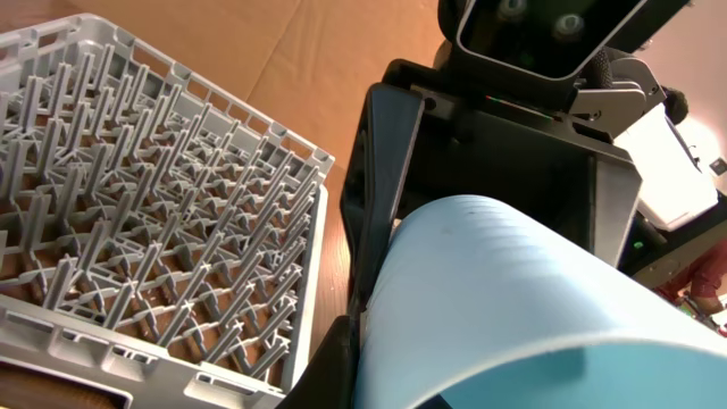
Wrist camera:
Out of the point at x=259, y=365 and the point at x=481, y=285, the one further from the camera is the point at x=259, y=365.
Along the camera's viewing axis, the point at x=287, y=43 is 77.8 cm out.
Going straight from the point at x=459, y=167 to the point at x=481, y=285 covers 9.9 cm.
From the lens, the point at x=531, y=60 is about 13.6 cm away.
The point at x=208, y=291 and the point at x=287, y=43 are 55.3 cm apart.
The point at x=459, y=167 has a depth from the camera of 15.5 cm.
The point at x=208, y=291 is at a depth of 45.6 cm.
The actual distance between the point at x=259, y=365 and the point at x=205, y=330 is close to 7.8 cm.
